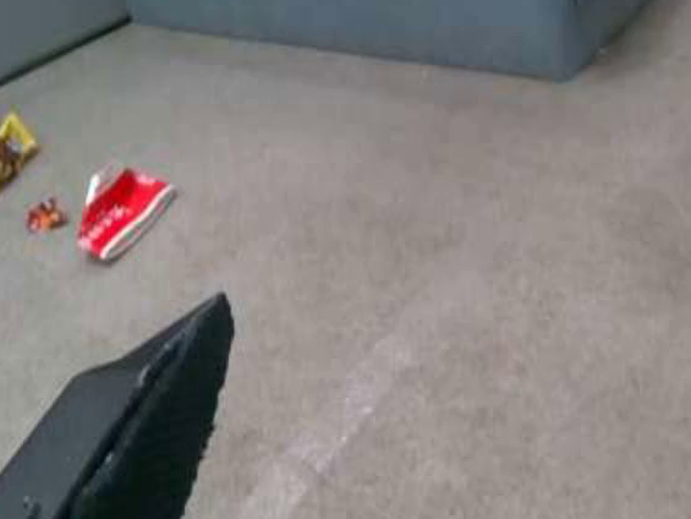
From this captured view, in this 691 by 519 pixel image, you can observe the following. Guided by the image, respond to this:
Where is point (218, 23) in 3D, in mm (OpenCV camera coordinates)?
(-319, -455, 1612)

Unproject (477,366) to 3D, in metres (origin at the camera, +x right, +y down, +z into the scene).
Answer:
(0.116, 0.070, 0.506)

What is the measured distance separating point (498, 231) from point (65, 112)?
104.7 centimetres

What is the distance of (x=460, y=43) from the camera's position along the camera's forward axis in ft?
3.483

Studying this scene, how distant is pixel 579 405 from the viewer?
1.458ft

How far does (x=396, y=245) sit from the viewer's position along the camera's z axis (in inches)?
26.82

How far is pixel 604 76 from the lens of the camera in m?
0.915

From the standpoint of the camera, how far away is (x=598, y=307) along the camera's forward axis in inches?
20.45

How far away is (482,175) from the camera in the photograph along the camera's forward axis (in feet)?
2.499

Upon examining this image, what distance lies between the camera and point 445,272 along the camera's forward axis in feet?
2.026

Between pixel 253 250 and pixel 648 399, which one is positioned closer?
pixel 648 399

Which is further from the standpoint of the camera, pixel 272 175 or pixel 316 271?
pixel 272 175

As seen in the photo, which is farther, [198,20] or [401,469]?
[198,20]

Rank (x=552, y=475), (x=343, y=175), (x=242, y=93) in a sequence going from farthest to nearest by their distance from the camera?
(x=242, y=93) > (x=343, y=175) > (x=552, y=475)

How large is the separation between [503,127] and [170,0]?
1.181m

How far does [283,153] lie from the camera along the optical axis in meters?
0.956

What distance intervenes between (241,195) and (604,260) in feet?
1.686

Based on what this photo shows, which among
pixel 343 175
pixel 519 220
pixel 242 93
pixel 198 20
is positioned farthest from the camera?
pixel 198 20

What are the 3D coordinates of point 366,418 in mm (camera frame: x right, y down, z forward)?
(19, 99, 499)

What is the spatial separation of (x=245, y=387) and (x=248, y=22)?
1.088m

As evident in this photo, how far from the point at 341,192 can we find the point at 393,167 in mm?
80

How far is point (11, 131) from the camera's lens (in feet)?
4.075

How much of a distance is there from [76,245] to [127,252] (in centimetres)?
10.5
